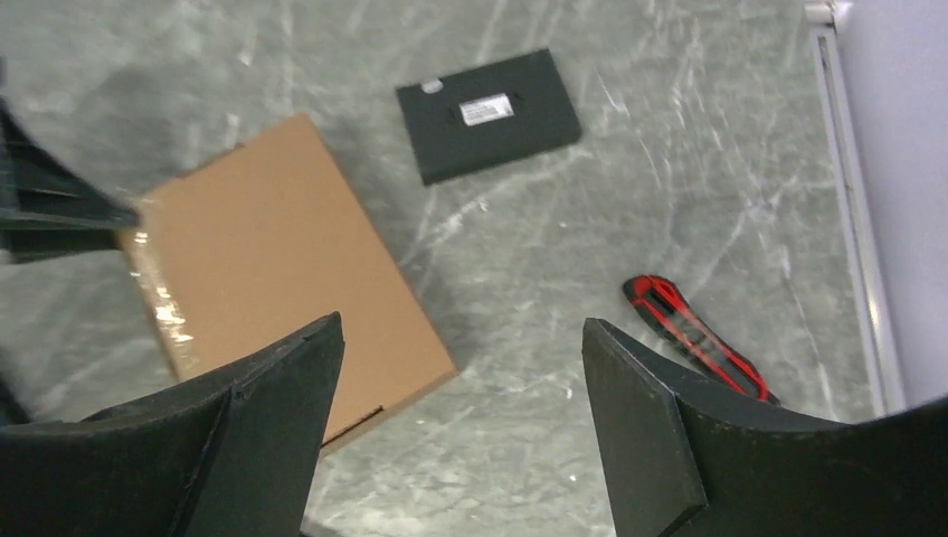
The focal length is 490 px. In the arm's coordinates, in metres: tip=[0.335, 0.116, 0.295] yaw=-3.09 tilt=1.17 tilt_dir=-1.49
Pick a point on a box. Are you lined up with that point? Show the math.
Box: pixel (255, 248)
Where the gripper would land if it went straight down: (498, 386)
Error right in the image ≈ -0.192 m
Error up in the image ≈ 0.102 m
Image right, in the arm's axes = (cos(yaw), sin(yaw)) = (cos(-3.09), sin(-3.09)) = (-0.999, -0.052)
Image up, in the arm's axes = (-sin(yaw), cos(yaw)) = (0.052, -0.999)
Move = error right * image right + error up * image up = -0.192 * (-0.999, -0.052) + 0.102 * (0.052, -0.999) = (0.197, -0.092) m
New position = tip + move = (0.335, 0.116) + (0.197, -0.092) = (0.532, 0.024) m
Distance to move = sqrt(0.197^2 + (-0.092)^2) = 0.217 m
Lined up (within 0.02 m)? 0.217 >= 0.02, so no
